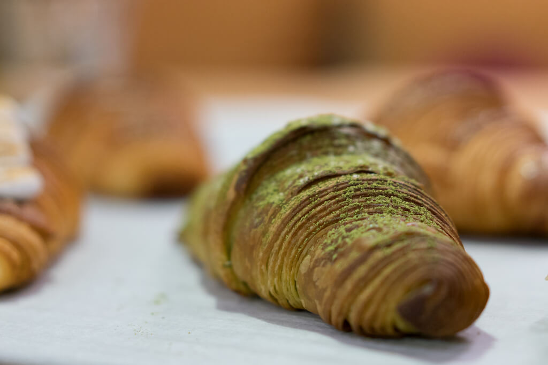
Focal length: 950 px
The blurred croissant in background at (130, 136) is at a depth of 65 centimeters.
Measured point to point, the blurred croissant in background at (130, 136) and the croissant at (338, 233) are 33 centimeters apart.
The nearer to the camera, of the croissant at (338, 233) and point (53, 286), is the croissant at (338, 233).
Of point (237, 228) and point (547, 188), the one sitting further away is point (547, 188).
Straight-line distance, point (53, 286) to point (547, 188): 24 centimeters.
